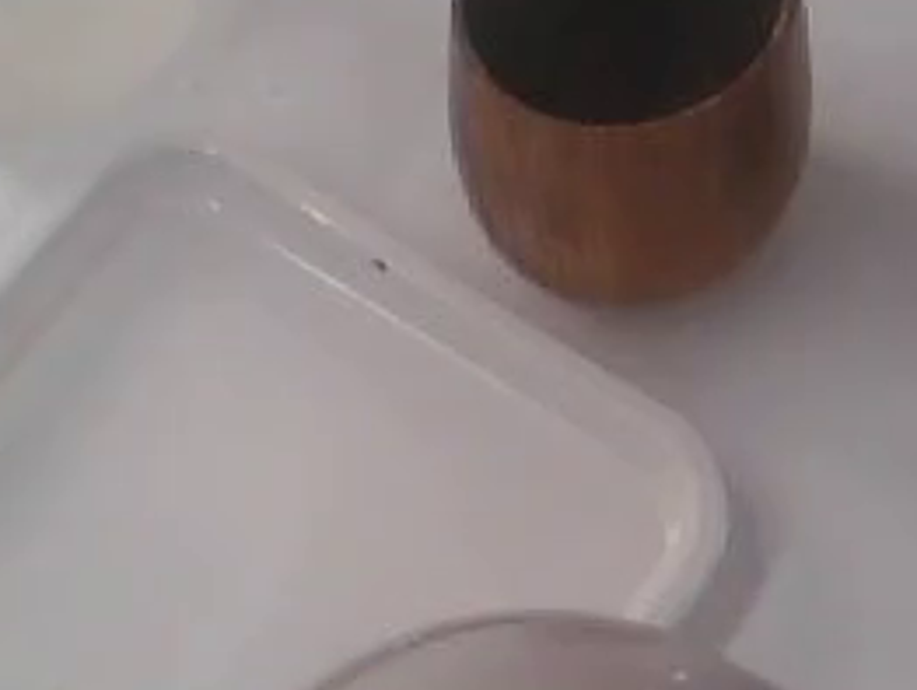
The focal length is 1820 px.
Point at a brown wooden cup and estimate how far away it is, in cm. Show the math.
Location: (628, 1)
Edges: (453, 77), (810, 77)
Size in pixels = 810 - 453 = 357 px
Actual size: about 6.8 cm
Distance from the camera = focal length * actual size / size in pixels = 1820 * 6.8 / 357 = 34.7 cm
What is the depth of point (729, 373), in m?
0.393
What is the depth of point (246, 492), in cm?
39.3
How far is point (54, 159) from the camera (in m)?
0.441
